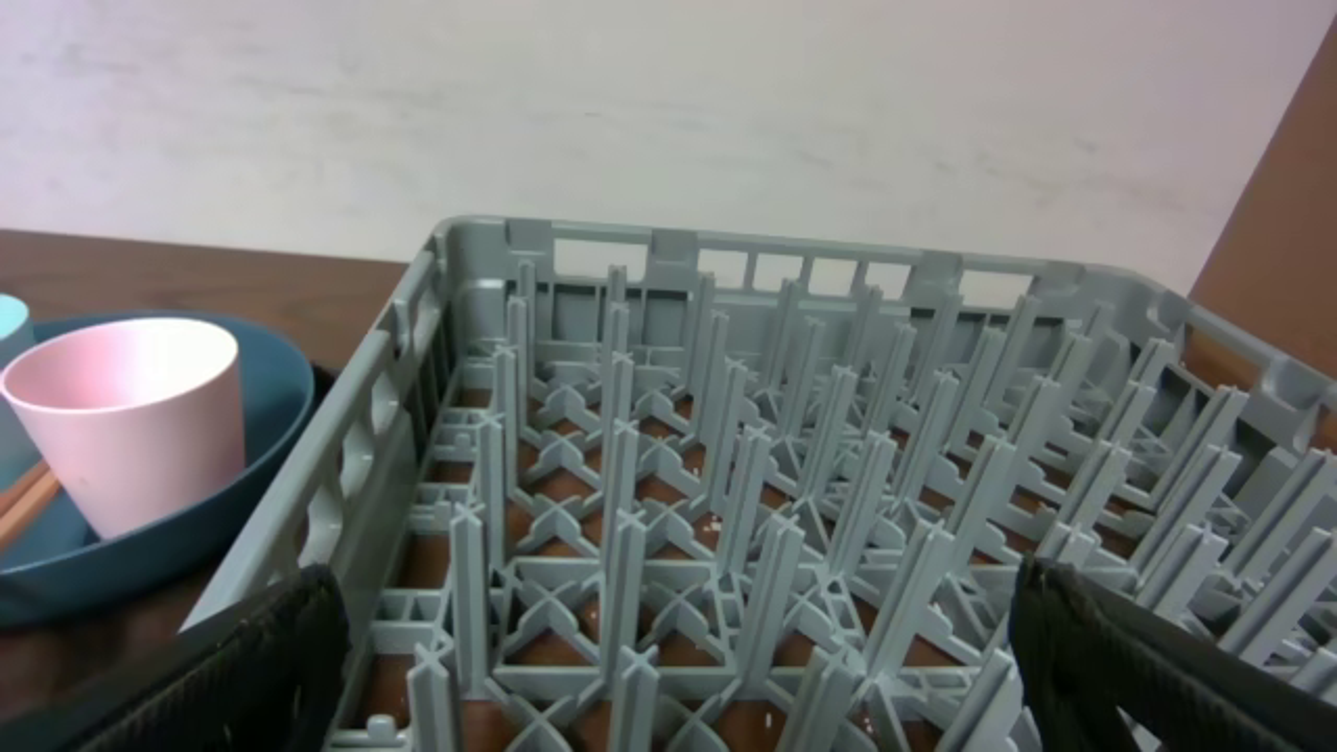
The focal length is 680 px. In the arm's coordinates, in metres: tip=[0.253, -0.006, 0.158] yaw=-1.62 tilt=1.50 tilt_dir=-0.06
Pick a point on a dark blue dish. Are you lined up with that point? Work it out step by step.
Dark blue dish: pixel (72, 573)
Spot straight below the gripper: below the picture
Offset right in the picture ≈ -0.206 m
Offset up in the picture ≈ 0.111 m
Picture right, in the arm's axes = (cos(yaw), sin(yaw)) = (cos(-1.62), sin(-1.62)) = (-0.049, -0.999)
Picture up, in the arm's axes = (-sin(yaw), cos(yaw)) = (0.999, -0.049)
Move = offset right × picture right + offset up × picture up = -0.206 × (-0.049, -0.999) + 0.111 × (0.999, -0.049) = (0.121, 0.200) m
New position = tip + move = (0.253, -0.006) + (0.121, 0.200) = (0.374, 0.194) m
Distance to move = √(0.121² + 0.200²) = 0.234 m
Lined up (within 0.02 m)? 0.234 ≥ 0.02, so no
